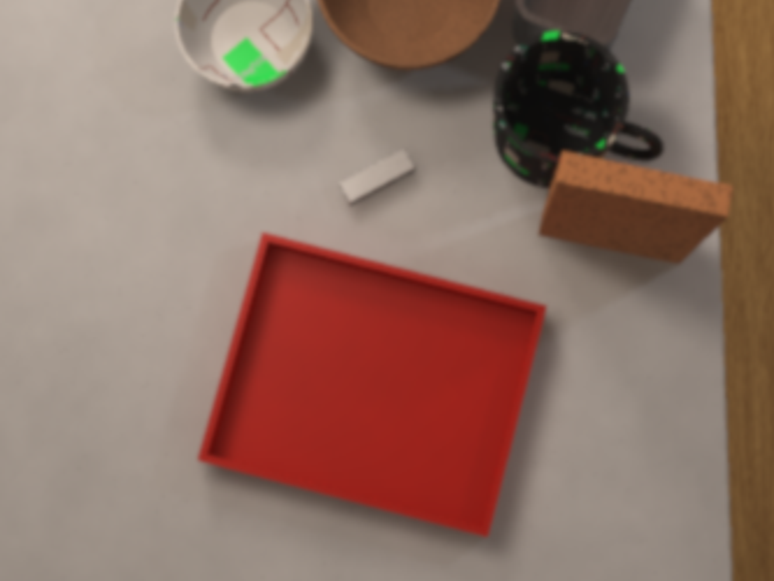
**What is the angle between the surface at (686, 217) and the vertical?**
About 2 deg.

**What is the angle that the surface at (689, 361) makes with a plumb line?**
About 90 deg.

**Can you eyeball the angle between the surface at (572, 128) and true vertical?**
About 90 deg.

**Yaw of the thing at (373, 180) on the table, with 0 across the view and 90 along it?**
About 29 deg.

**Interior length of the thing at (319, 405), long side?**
About 21.6 cm.

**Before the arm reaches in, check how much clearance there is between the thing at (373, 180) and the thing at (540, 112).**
About 6.6 cm.

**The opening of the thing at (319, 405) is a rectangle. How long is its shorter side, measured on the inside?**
About 17.1 cm.

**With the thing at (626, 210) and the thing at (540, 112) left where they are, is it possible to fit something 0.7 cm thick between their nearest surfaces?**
Yes.

